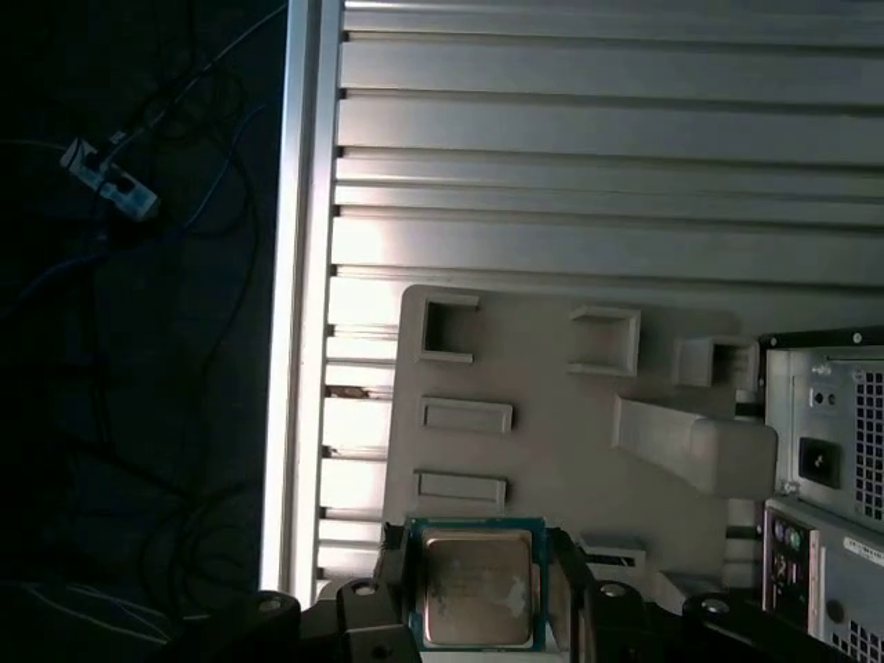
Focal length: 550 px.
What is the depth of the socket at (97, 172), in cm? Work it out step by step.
True span: about 24.7 cm
Edges: (67, 149), (154, 215)
Apparent span = sqrt((154 - 67)^2 + (215 - 149)^2) = 109 px
Distance = focal length * true span / apparent span = 550 * 24.7 / 109 = 124.6 cm
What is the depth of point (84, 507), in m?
1.200
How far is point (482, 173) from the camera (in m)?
0.361
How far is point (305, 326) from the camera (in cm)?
36.3
